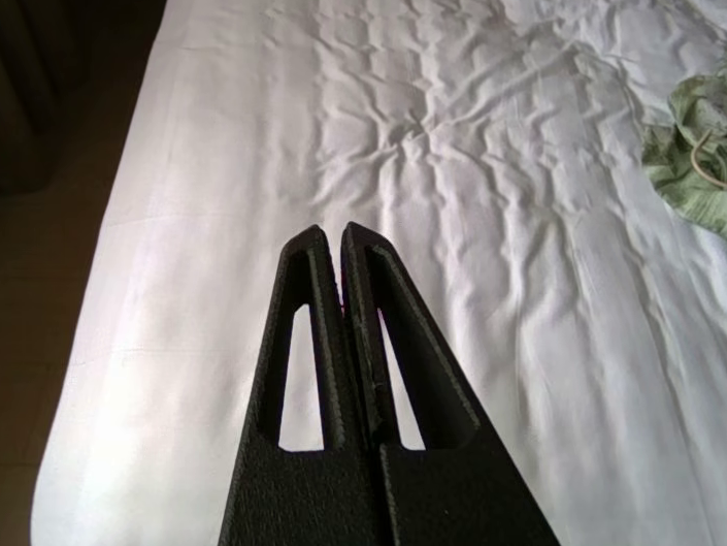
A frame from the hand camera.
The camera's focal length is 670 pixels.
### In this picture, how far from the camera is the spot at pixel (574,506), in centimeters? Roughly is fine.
Looks like 54 centimeters.

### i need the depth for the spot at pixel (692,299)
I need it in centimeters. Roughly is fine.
Its depth is about 67 centimeters.

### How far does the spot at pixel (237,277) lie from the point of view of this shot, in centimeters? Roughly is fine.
About 65 centimeters.

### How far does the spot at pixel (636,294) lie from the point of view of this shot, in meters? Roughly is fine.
0.67 meters or so.

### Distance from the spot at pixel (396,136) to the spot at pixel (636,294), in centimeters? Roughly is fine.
About 30 centimeters.

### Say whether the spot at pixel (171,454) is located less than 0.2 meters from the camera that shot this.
No

